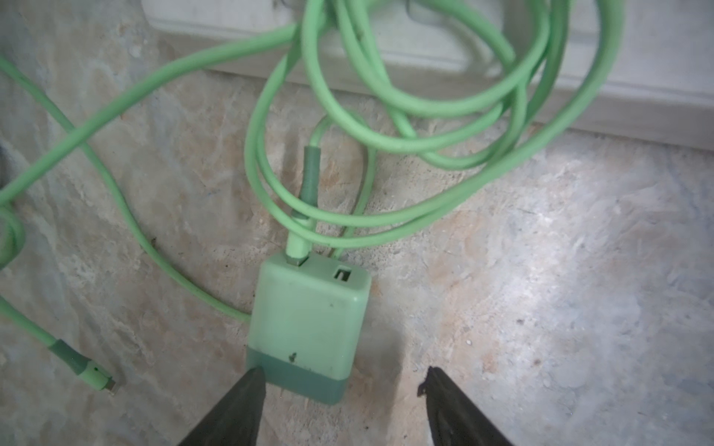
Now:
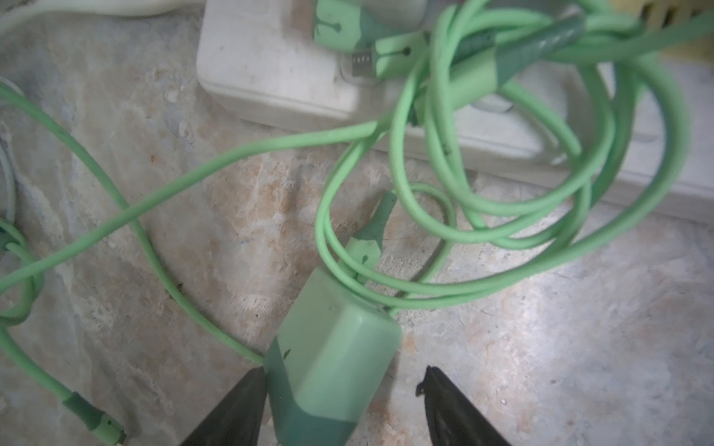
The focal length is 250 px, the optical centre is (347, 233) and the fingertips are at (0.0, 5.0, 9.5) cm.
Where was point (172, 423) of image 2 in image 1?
[154, 373]
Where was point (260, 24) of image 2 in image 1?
out of view
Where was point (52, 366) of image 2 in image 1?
[43, 322]
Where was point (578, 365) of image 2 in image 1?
[544, 303]
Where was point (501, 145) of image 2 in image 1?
[441, 59]
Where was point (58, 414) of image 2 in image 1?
[52, 367]
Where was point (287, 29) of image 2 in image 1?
out of view
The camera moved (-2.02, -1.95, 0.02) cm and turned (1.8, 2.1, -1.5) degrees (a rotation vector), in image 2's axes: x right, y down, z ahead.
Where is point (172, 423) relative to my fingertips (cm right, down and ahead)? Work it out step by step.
Same point in image 1: (154, 373)
Lens distortion: small
Corrected for the turn = (154, 373) rotated by (-1.8, -2.1, 1.5) degrees = (131, 382)
Parallax in x = 131 - 172 = -41 px
Pixels from centre = 131 - 347 = -216 px
Depth = (focal length × move right - pixels from centre × move ahead) / parallax = (250 × (-2.02) - (-216) × 0.02) / (-41) = (-505 - (-4.32)) / (-41) = -500.68 / (-41) = 12.2 cm
Right of the camera ≈ -8.5 cm
Down from the camera ≈ 8.7 cm
From the fingertips = (right, down, depth) - fingertips = (-8.5, 8.7, 12.2) - (0.0, 5.0, 9.5) = (-8.5, 3.7, 2.7) cm
Between the fingers? no
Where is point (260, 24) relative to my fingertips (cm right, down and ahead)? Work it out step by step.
Same point in image 1: out of view, so can't triangulate
Depth ≈ 8.6 cm
Right of the camera ≈ -3.0 cm
Down from the camera ≈ -6.7 cm
From the fingertips = (right, down, depth) - fingertips = (-3.0, -6.7, 8.6) - (0.0, 5.0, 9.5) = (-3.0, -11.7, -0.9) cm
Between the fingers? no
